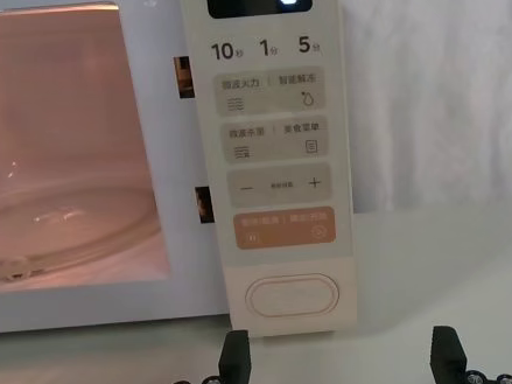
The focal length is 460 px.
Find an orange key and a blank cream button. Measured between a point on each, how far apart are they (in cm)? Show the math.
Orange key: at (286, 230), depth ≈ 26.8 cm
Blank cream button: at (293, 295), depth ≈ 28.3 cm
Difference across the image ≈ 4.2 cm
Depth difference = 28.3 - 26.8 = 1.5 cm
Distance = √(difference across the image² + depth difference²) = √(4.2² + 1.5²) = 4.5 cm
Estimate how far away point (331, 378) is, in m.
0.275
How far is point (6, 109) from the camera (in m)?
0.516
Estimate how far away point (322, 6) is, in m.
0.230
